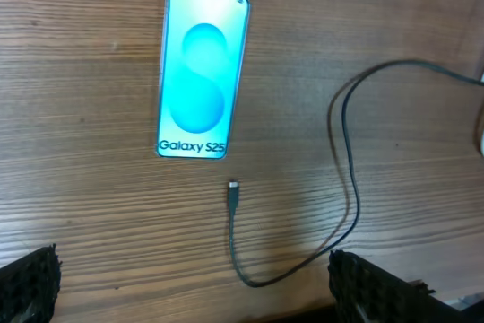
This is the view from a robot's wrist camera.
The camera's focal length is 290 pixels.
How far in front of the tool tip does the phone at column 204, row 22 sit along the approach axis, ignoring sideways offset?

Around 8 in.

